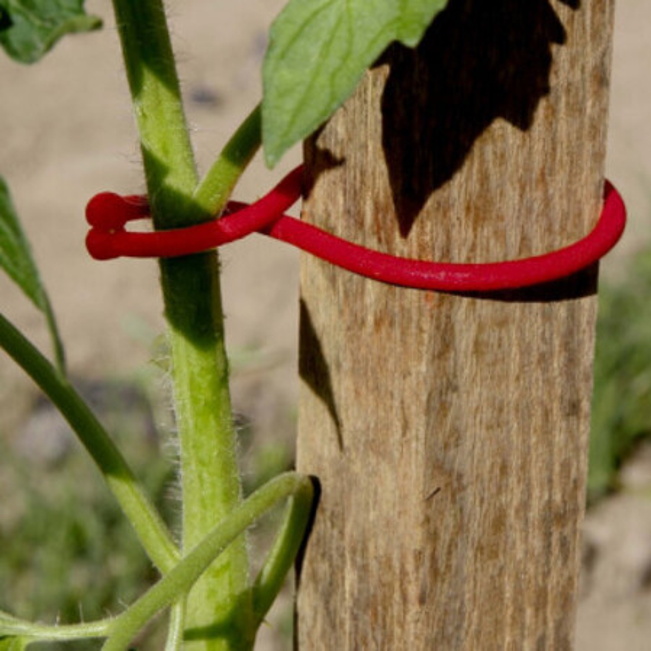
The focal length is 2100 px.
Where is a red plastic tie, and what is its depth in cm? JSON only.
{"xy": [338, 248], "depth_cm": 37.5}
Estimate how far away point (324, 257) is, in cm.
37.7
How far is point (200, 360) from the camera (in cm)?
38.4
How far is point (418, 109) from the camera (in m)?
0.362
